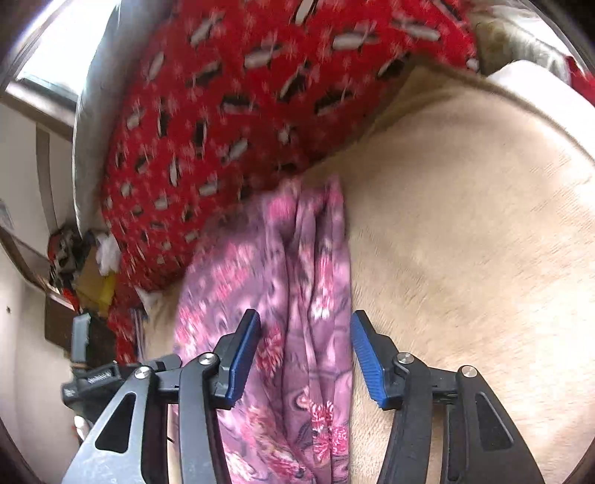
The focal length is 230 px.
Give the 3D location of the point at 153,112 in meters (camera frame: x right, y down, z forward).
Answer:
(-0.197, -0.186, 0.213)

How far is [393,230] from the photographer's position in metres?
0.137

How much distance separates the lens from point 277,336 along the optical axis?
140mm

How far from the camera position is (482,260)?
0.087 m

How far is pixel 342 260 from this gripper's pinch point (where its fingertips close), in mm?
49

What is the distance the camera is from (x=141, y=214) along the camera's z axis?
14.71 inches

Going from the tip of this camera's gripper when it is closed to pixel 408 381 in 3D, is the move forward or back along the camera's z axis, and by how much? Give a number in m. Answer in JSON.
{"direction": "back", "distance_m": 0.066}

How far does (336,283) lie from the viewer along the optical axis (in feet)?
0.492

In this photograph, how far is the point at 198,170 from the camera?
0.302m

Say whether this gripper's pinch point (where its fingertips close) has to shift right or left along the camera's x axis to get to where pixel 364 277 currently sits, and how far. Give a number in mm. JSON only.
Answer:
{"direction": "right", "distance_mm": 40}

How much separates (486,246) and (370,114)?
21.1cm

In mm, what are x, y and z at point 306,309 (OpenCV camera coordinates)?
(4, 38, 151)

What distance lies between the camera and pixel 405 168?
5.76 inches

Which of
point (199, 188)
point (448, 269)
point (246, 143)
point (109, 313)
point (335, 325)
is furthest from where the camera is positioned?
point (109, 313)

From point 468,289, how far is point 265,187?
0.998ft

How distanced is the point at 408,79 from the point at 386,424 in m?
0.293

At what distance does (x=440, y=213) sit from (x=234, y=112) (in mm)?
248

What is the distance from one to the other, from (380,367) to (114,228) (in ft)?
1.933

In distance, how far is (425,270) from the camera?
0.366 feet

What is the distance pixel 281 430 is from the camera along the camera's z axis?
0.111 m

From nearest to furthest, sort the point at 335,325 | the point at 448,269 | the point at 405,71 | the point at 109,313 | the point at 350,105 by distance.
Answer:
the point at 448,269 → the point at 335,325 → the point at 405,71 → the point at 350,105 → the point at 109,313

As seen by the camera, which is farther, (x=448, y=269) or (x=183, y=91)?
(x=183, y=91)

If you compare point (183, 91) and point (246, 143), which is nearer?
point (183, 91)

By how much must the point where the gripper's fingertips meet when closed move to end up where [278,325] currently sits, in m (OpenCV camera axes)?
(-0.015, 0.011, 0.014)

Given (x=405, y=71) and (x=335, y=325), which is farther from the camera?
(x=405, y=71)

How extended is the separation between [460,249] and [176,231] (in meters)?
0.467

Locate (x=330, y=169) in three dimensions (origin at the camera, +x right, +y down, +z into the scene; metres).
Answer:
(0.030, -0.085, 0.221)
